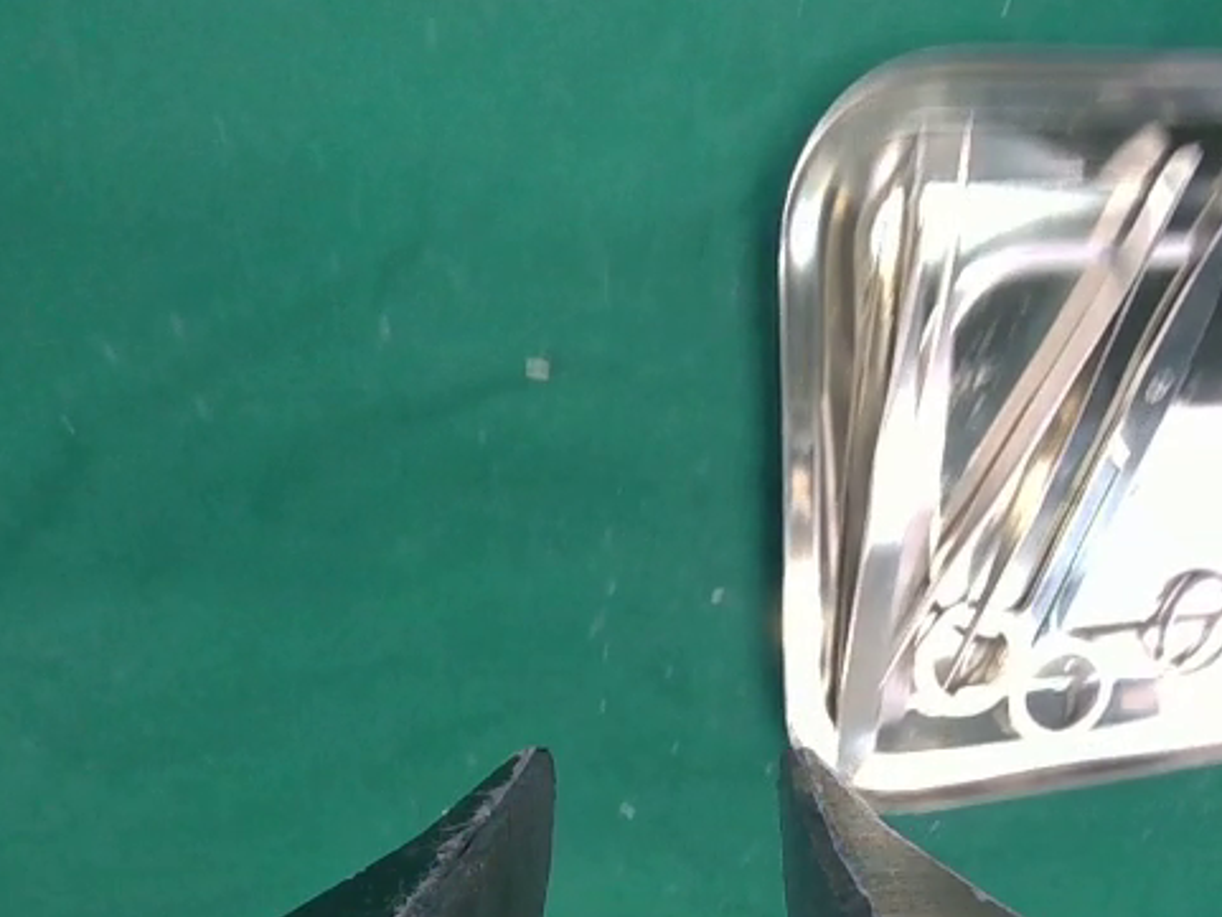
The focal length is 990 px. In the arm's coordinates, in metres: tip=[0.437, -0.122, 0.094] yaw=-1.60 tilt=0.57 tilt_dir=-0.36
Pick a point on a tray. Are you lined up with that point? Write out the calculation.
Tray: pixel (951, 191)
Spot straight below the gripper: (612, 606)
Gap right in the picture ≈ 0.072 m
Gap up in the picture ≈ 0.086 m
Picture right, in the arm's axes = (cos(yaw), sin(yaw)) = (cos(-1.60), sin(-1.60)) = (-0.029, -1.000)
Picture up, in the arm's axes = (-sin(yaw), cos(yaw)) = (1.000, -0.029)
Move = gap right * picture right + gap up * picture up = 0.072 * (-0.029, -1.000) + 0.086 * (1.000, -0.029) = (0.084, -0.074) m
New position = tip + move = (0.437, -0.122) + (0.084, -0.074) = (0.521, -0.196) m
Distance to move = sqrt(0.084^2 + (-0.074)^2) = 0.112 m
Lined up (within 0.02 m)? 0.112 >= 0.02, so no
